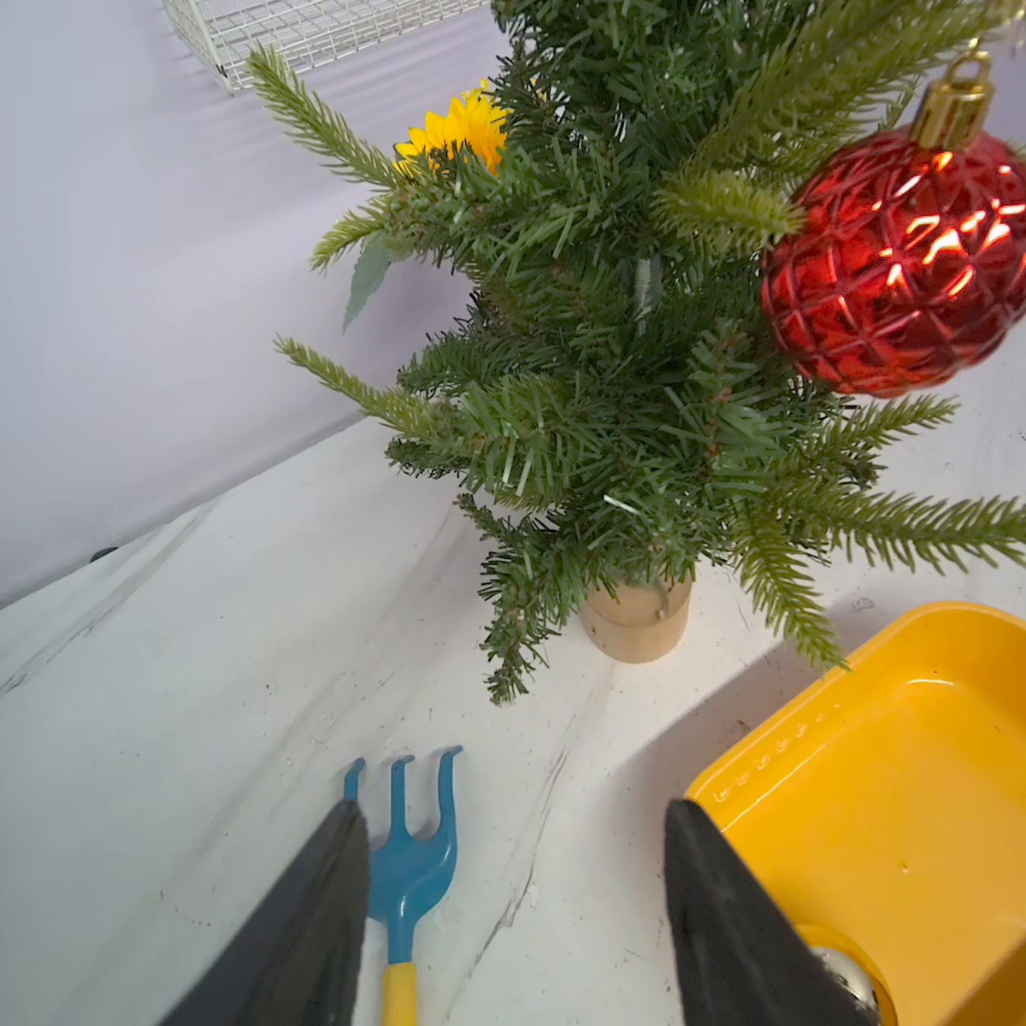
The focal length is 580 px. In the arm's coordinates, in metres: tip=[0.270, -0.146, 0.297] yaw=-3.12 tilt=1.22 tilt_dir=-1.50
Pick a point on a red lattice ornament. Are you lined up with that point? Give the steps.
Red lattice ornament: pixel (907, 262)
Going straight down, the gripper lands at: (605, 998)
Offset right in the image ≈ 0.088 m
Offset up in the image ≈ 0.091 m
Image right, in the arm's axes = (cos(yaw), sin(yaw)) = (cos(-3.12), sin(-3.12)) = (-1.000, -0.022)
Image up, in the arm's axes = (-sin(yaw), cos(yaw)) = (0.022, -1.000)
Move = offset right × image right + offset up × image up = 0.088 × (-1.000, -0.022) + 0.091 × (0.022, -1.000) = (-0.086, -0.093) m
New position = tip + move = (0.270, -0.146) + (-0.086, -0.093) = (0.184, -0.239) m
Distance to move = √((-0.086)² + (-0.093)²) = 0.127 m
Lined up (within 0.02 m)? 0.127 ≥ 0.02, so no
